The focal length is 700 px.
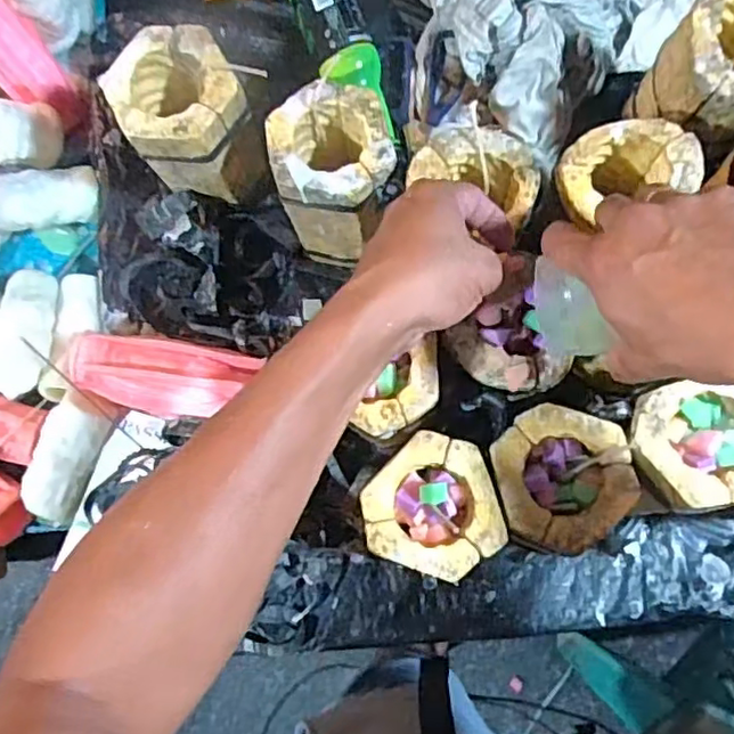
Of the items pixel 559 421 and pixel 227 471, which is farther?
pixel 559 421

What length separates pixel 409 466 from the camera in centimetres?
45.9

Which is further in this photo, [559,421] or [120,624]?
[559,421]

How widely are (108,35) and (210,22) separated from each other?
108 millimetres

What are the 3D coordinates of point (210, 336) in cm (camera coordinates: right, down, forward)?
(-14.0, -2.7, 62.0)

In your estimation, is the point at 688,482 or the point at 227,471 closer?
the point at 227,471

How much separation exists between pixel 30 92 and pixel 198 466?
20.03 inches

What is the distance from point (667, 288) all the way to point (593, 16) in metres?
0.39

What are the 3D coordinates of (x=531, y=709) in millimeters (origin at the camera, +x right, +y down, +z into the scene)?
(283, 588, 1195)

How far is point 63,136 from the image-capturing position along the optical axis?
66.3 cm

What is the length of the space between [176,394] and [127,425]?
5.8 cm

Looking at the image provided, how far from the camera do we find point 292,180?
489 mm

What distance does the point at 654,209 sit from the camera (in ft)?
1.13

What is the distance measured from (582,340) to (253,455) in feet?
0.72

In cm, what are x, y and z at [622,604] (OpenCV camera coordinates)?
(20.7, 19.2, 56.4)

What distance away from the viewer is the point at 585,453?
0.46 metres

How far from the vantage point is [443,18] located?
2.003ft

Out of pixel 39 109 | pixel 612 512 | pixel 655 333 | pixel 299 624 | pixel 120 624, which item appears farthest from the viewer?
pixel 39 109

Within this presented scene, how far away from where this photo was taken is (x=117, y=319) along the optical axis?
2.042ft

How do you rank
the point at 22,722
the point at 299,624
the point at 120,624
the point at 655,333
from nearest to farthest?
the point at 22,722 < the point at 120,624 < the point at 655,333 < the point at 299,624

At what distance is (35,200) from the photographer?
62.6 cm

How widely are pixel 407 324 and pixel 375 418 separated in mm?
106

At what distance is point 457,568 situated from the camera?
0.44 metres
